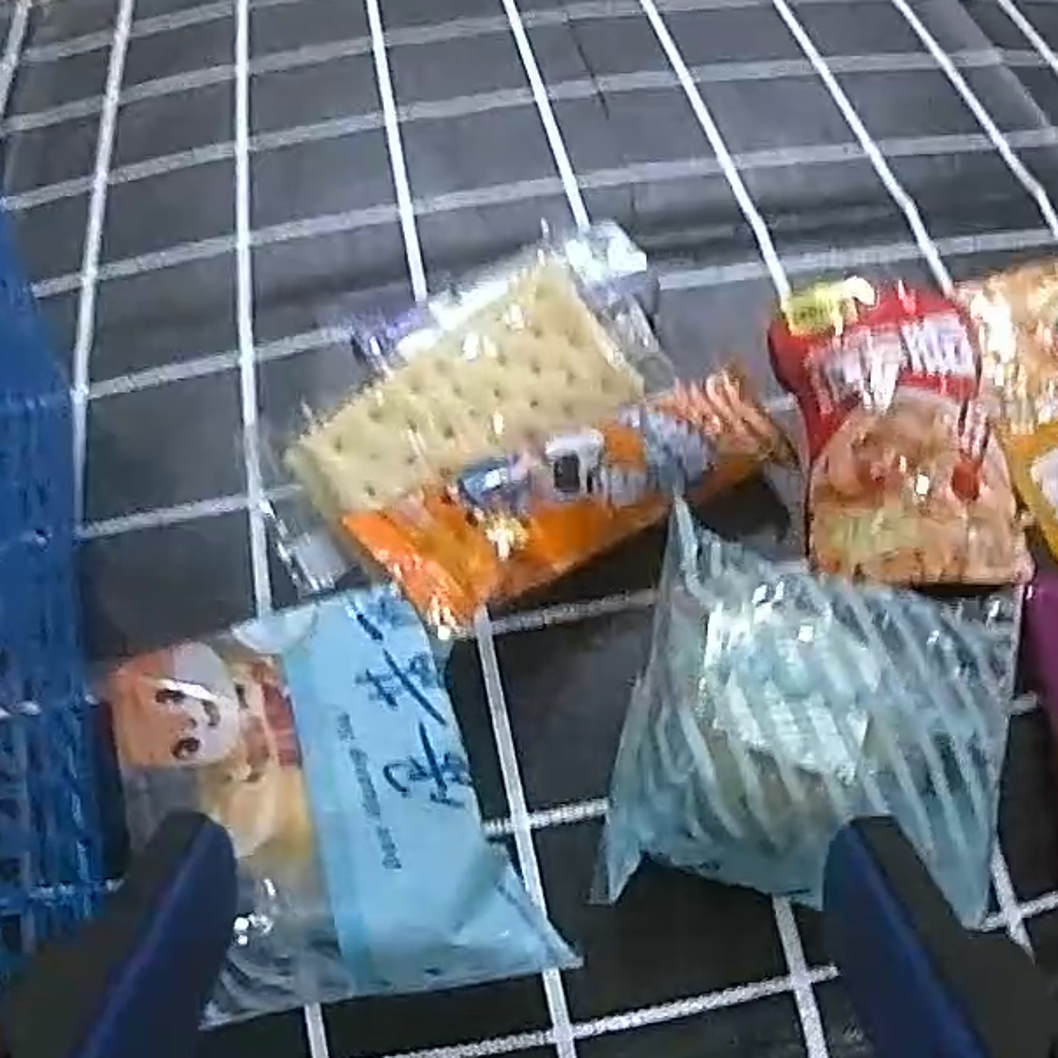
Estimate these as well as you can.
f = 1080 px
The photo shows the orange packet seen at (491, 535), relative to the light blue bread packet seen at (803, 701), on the left.
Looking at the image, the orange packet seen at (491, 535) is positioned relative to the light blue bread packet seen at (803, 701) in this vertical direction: up.
